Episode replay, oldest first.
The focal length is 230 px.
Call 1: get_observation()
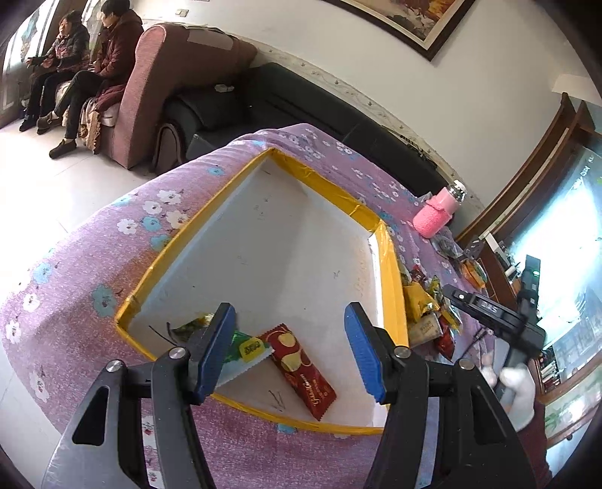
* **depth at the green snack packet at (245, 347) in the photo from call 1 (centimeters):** 13.6
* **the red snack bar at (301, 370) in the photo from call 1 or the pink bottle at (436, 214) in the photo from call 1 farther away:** pink bottle
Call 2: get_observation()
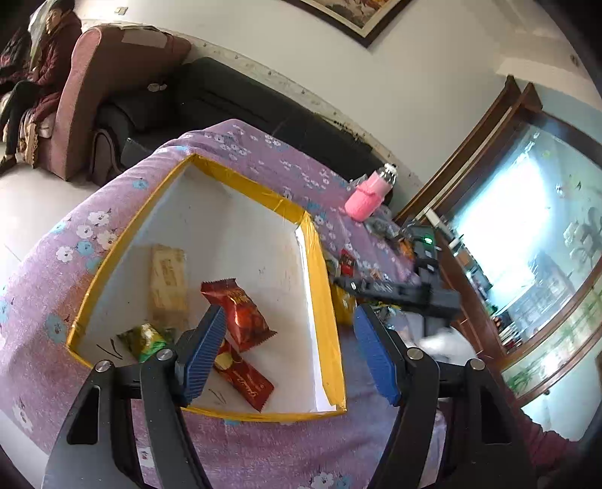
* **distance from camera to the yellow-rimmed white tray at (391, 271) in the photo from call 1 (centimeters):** 29.8
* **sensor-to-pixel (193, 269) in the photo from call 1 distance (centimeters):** 18.2
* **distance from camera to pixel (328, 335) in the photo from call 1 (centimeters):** 21.5
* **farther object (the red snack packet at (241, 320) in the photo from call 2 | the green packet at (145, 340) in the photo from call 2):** red snack packet
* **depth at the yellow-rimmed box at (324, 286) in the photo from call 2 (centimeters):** 29.5
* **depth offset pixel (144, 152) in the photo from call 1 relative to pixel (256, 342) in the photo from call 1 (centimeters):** 101.9
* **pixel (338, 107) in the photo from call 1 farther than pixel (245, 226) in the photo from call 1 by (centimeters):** 113.6
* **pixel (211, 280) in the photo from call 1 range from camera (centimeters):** 18.8
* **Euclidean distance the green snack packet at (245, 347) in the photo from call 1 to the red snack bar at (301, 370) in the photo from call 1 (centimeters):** 5.8
